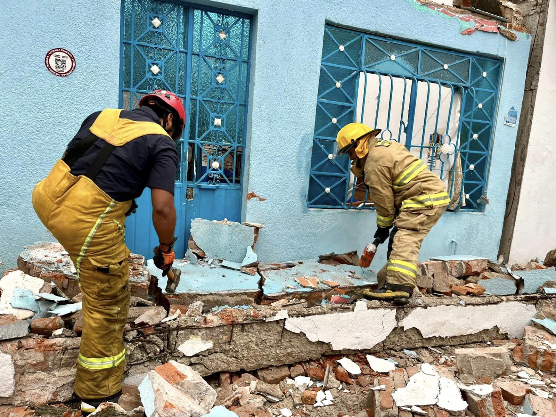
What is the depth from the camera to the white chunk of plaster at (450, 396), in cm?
251.4
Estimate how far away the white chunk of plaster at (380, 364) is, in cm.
314.3
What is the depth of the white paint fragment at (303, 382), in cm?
297.5
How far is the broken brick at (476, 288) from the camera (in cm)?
402.3
